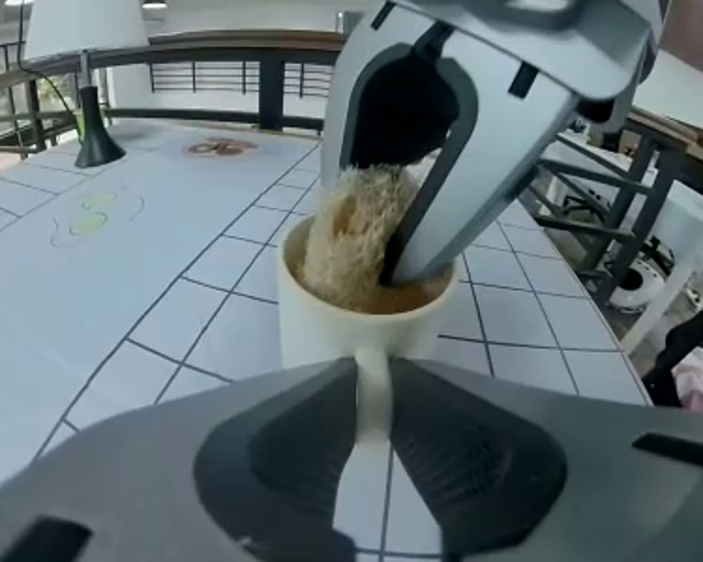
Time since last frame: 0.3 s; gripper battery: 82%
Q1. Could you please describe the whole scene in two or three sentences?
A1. A gripper in the foreground holds a cream mug by its handle, while a second grey gripper holds a rough, tan, bristly object inside the mug. They are above a white surface marked with dark grid lines and a few drawings. A lamp with a white shade and a dark base stands at the left, with dark railings or frames in the background.

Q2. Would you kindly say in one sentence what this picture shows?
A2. The picture shows two robotic-looking grippers over a white table, one holding a cream mug by the handle and the other holding a tan, bristly object inside it.

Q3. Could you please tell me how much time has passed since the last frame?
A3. It has been 0.3 s since the last frame.

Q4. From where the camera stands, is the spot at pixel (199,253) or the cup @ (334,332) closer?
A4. The cup @ (334,332)

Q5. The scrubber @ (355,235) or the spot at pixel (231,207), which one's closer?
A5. The scrubber @ (355,235)

